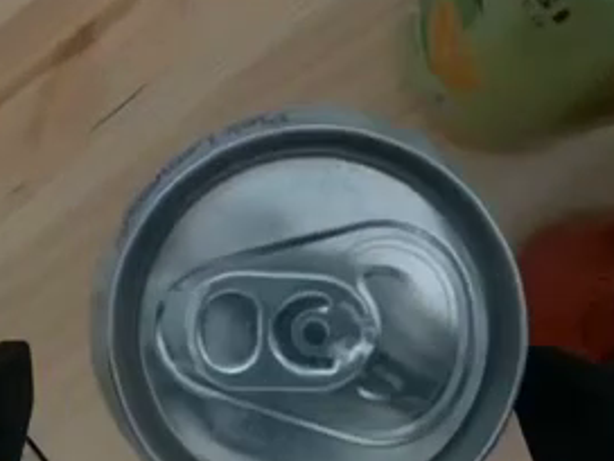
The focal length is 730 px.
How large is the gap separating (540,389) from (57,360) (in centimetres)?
14.4

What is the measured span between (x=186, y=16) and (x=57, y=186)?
83mm

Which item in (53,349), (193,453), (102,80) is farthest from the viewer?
(102,80)

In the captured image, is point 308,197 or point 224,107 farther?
point 224,107

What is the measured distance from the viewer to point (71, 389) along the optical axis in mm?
203

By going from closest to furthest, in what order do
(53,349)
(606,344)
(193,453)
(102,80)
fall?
(193,453) → (606,344) → (53,349) → (102,80)

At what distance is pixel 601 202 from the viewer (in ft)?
0.712

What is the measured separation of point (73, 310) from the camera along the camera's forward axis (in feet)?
0.668

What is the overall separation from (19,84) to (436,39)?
0.147m

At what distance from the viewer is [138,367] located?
0.091m

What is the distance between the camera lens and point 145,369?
0.299ft

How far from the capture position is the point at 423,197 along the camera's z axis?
0.095 m

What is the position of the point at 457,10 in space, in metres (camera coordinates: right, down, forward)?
(0.032, -0.047, 0.165)

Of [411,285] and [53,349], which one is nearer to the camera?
[411,285]

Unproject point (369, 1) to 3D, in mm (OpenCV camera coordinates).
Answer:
(17, -66, 215)

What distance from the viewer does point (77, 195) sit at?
205 millimetres

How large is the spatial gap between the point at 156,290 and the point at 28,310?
0.416ft

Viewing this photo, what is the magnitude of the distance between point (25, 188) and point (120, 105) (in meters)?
0.044

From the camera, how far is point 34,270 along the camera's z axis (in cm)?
20.3

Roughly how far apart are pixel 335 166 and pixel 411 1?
0.445 feet

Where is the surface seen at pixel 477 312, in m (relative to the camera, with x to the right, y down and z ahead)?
(0.021, 0.010, 0.094)

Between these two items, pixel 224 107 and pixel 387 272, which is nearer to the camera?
pixel 387 272

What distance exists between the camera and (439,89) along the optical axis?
7.74 inches
